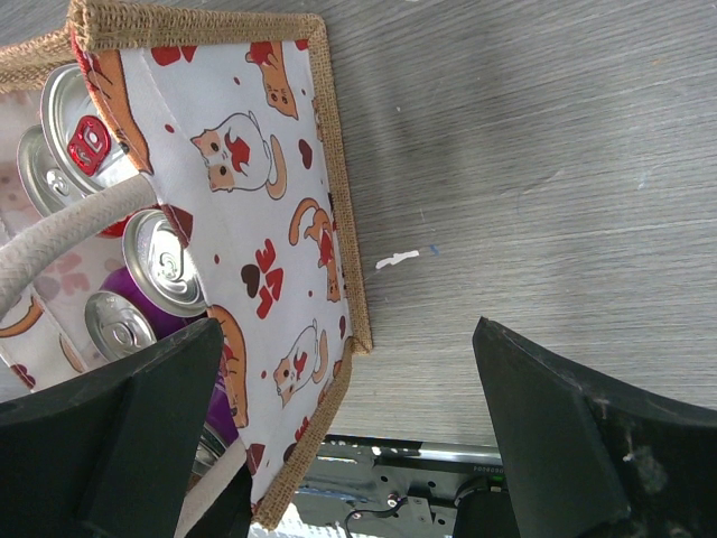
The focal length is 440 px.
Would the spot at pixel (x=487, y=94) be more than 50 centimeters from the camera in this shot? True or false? false
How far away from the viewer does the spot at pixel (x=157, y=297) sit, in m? about 0.208 meters
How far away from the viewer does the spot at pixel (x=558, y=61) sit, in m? about 0.210 meters
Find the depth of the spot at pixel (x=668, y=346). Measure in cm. about 24.3 centimeters
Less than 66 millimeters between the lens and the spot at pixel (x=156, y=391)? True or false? false
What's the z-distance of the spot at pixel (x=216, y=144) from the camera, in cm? about 16.7 centimeters
